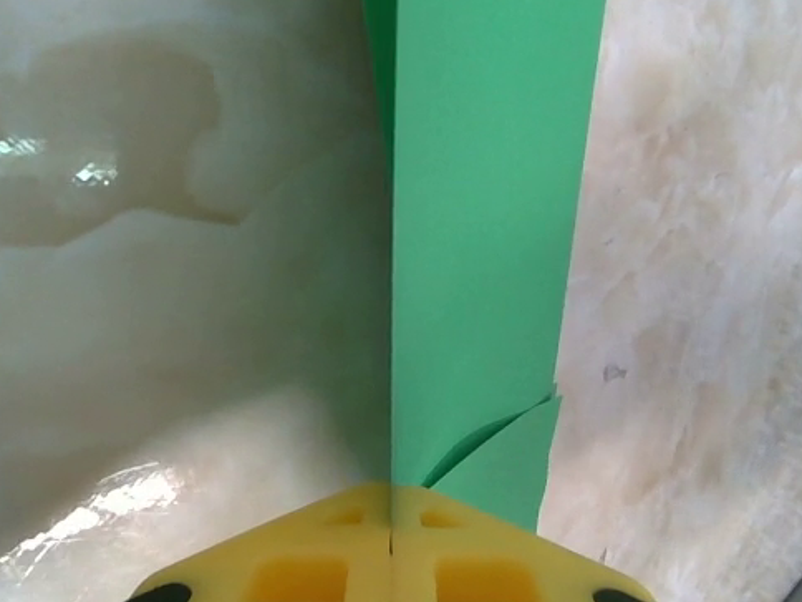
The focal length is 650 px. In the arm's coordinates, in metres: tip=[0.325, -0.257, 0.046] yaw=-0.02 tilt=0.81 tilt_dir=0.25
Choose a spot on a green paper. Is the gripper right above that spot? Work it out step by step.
Green paper: at (496, 480)
Where the gripper would land: (269, 440)
Error right in the image ≈ 0.040 m
Error up in the image ≈ -0.016 m
Image right, in the arm's axes = (cos(yaw), sin(yaw)) = (cos(-0.02), sin(-0.02)) = (1.000, -0.020)
Image up, in the arm's axes = (-sin(yaw), cos(yaw)) = (0.020, 1.000)
Move = error right × image right + error up × image up = 0.040 × (1.000, -0.020) + (-0.016) × (0.020, 1.000) = (0.040, -0.017) m
Target = tip + move = (0.325, -0.257) + (0.040, -0.017) = (0.365, -0.274) m
Distance to move = √(0.040² + (-0.017)²) = 0.043 m
Lined up (within 0.02 m)? 0.043 ≥ 0.02, so no
